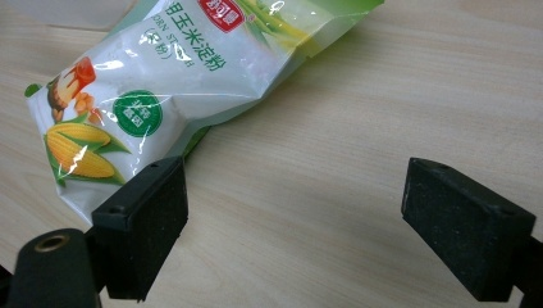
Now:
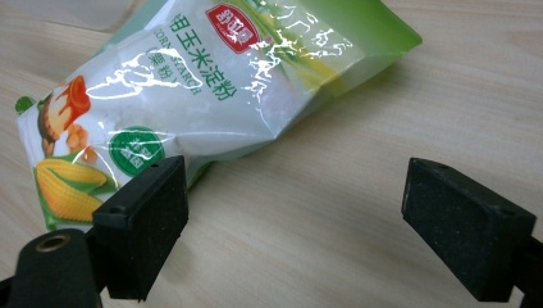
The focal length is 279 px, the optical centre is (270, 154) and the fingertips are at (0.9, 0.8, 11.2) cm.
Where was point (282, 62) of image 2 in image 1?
[264, 34]
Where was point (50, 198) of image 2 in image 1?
[60, 156]
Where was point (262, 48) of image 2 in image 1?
[246, 26]
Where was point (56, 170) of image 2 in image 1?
[65, 131]
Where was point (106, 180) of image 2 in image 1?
[110, 139]
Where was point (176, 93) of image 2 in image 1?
[171, 65]
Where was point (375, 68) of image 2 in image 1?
[344, 28]
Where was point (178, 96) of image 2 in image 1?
[174, 68]
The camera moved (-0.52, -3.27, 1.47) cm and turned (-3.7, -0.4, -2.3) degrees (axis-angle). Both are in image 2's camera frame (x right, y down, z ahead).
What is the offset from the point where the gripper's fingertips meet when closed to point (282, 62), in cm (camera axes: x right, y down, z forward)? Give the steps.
Match in image 1: (264, 34)
Lens distortion: small
With the camera's turn undone = (264, 34) rotated by (3.7, 0.4, 2.3) degrees = (271, 12)
Parallax in y = 12 − 62 = -50 px
Pixels from centre = 12 − 154 = -142 px
Depth = (focal length × move down − pixels from centre × move ahead) / parallax = (279 × (-3.27) − (-142) × 1.47) / (-50) = (-912.33 − (-208.74)) / (-50) = -703.59 / (-50) = 14.1 cm
Right of the camera = (x − centre x) × depth / focal length = (282 − 270) × 14.1 / 279 = 0.6 cm
Down from the camera = (y − centre y) × depth / focal length = (62 − 154) × 14.1 / 279 = -4.6 cm
Offset = (right, down, depth) − fingertips = (0.6, -4.6, 14.1) − (0.9, 0.8, 11.2) = (-0.3, -5.4, 2.9) cm
Between the fingers? no
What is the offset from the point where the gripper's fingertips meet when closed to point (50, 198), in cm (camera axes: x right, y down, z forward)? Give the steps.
Match in image 1: (60, 156)
Lens distortion: small
With the camera's turn undone = (60, 156) rotated by (3.7, 0.4, 2.3) degrees = (63, 130)
Parallax in y = 130 − 198 = -68 px
Pixels from centre = 130 − 154 = -24 px
Depth = (focal length × move down − pixels from centre × move ahead) / parallax = (279 × (-3.27) − (-24) × 1.47) / (-68) = (-912.33 − (-35.28)) / (-68) = -877.05 / (-68) = 12.9 cm
Right of the camera = (x − centre x) × depth / focal length = (50 − 270) × 12.9 / 279 = -10.2 cm
Down from the camera = (y − centre y) × depth / focal length = (198 − 154) × 12.9 / 279 = 2.0 cm
Offset = (right, down, depth) − fingertips = (-10.2, 2.0, 12.9) − (0.9, 0.8, 11.2) = (-11.1, 1.2, 1.7) cm
Between the fingers? no
